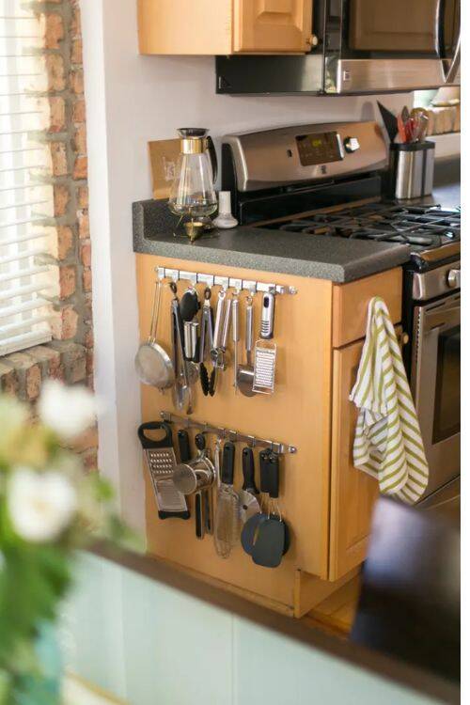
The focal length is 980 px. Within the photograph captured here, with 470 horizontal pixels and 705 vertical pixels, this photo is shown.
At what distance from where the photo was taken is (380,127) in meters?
3.61

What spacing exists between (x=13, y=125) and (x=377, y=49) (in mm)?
1066

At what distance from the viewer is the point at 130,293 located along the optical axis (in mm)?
2709

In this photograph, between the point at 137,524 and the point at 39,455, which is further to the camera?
the point at 137,524

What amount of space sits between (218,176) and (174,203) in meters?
0.38

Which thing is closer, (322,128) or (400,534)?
(400,534)

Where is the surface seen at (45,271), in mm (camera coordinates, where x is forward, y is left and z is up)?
(2570, 495, 212)

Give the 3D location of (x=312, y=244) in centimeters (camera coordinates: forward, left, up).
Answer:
(258, -20, 28)

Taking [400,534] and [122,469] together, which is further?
[122,469]

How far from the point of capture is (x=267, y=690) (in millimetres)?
968

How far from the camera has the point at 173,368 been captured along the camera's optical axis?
8.74ft

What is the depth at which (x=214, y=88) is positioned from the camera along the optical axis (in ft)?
9.50

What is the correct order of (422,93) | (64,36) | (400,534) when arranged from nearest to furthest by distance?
(400,534) → (64,36) → (422,93)

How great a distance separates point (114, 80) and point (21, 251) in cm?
50

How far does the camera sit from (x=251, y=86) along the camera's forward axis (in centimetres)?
292

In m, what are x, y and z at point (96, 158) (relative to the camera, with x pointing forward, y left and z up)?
(2.57, 0.36, 0.51)

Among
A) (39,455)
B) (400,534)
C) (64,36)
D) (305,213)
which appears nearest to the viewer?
(39,455)

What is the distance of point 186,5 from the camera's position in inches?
101

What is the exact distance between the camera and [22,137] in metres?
2.49

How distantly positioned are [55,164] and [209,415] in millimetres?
775

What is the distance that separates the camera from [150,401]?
279 cm

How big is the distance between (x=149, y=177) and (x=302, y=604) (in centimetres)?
124

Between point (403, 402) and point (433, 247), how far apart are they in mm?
460
